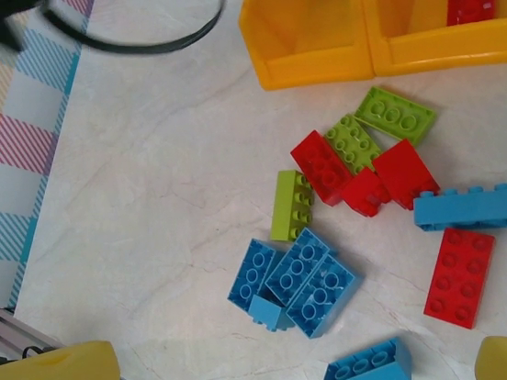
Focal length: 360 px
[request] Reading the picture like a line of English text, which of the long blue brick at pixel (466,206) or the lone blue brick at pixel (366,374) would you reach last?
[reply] The long blue brick.
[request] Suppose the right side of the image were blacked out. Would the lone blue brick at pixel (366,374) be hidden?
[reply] Yes.
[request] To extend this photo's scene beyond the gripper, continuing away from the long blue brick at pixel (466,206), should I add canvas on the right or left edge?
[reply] Left.
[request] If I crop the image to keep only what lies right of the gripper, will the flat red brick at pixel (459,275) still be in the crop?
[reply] Yes.
